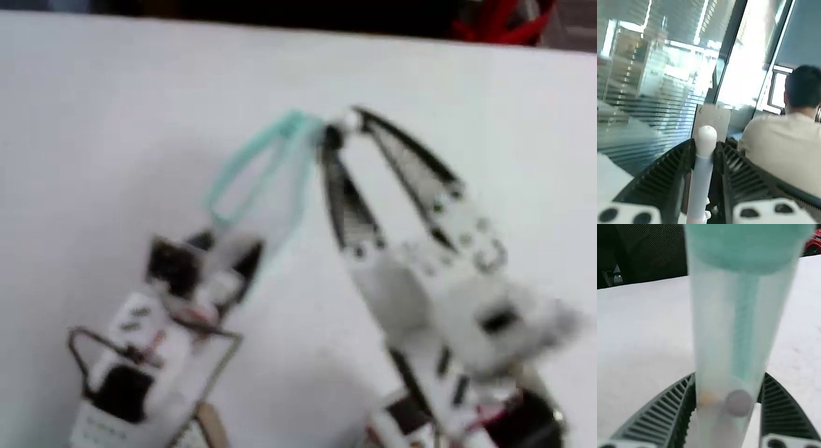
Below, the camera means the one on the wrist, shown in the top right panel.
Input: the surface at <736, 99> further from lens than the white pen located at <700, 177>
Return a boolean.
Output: true
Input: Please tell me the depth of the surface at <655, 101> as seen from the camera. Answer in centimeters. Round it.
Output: About 96 cm.
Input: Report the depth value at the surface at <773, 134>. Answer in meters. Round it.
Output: Roughly 0.82 m.
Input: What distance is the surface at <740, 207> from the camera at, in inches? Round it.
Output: About 3 in from the camera.
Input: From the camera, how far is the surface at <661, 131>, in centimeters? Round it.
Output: Depth: 103 cm.
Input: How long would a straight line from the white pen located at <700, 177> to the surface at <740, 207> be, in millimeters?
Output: About 59 mm.
